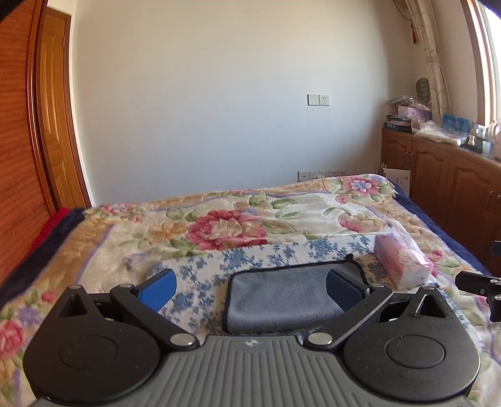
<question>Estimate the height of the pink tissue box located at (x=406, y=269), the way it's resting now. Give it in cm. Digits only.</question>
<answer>6.5</answer>
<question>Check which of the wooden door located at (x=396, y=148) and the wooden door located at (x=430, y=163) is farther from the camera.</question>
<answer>wooden door located at (x=396, y=148)</answer>
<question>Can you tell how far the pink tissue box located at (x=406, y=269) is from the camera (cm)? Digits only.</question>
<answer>38.9</answer>
